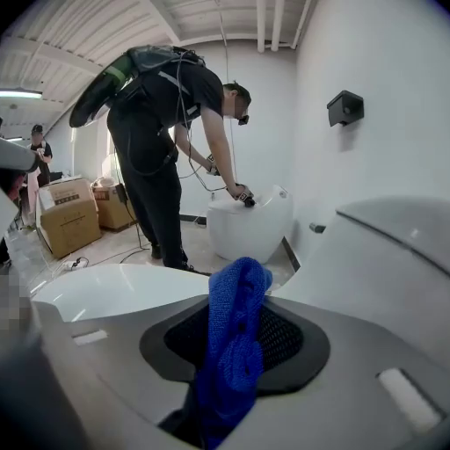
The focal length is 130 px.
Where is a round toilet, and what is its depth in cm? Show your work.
Position in the image: (241, 232)
Opposite edges: (210, 239), (291, 218)
Apparent span = √((291 − 210)² + (239 − 218)²) = 84 px
Real span ≈ 63.5 cm
Distance = focal length × real span / apparent span = 130 × 63.5 / 84 = 98.3 cm
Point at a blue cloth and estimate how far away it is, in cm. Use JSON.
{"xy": [241, 315], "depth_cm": 8.0}
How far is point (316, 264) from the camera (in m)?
0.196
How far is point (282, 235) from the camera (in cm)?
92.7
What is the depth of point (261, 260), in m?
1.008
